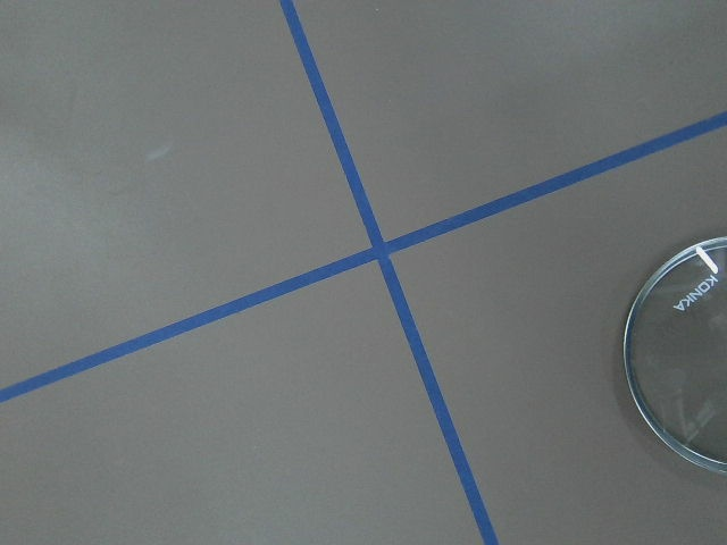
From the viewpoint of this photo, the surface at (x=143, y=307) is 42.4 centimeters away.
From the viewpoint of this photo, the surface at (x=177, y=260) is 42.4 centimeters away.
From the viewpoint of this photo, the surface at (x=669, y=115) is 40.4 centimeters away.
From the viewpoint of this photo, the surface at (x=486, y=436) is 39.7 centimeters away.
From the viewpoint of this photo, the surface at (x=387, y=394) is 40.5 centimeters away.
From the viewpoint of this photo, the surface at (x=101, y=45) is 44.3 centimeters away.
